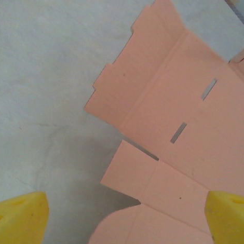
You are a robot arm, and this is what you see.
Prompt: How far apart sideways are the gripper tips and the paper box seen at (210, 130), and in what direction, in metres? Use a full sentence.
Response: Measured sideways from the fingers, the position of the paper box seen at (210, 130) is 0.076 m to the right.

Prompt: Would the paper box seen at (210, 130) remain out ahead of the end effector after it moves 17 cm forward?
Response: No.

